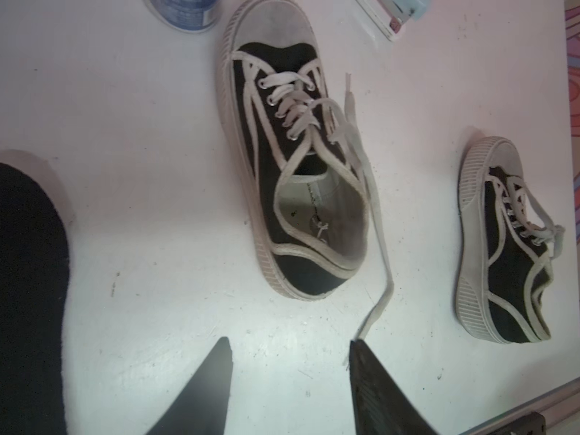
**Question:** From the camera's angle, does the shoe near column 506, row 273 head right if it's pushed away from the white shoelace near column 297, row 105?
**Answer:** yes

**Question:** If the shoe slid into the white shoelace, which way would the white shoelace get knocked from the camera's view, left or right?
**Answer:** left

**Question:** If a horizontal line sweeps up the photo from its bottom edge, which would it touch first, the white shoelace or the shoe?
**Answer:** the shoe

**Question:** Which wording, farther from or closer to, turns 'the white shoelace is ___ the lens than the shoe' into a correct statement?
**Answer:** closer to

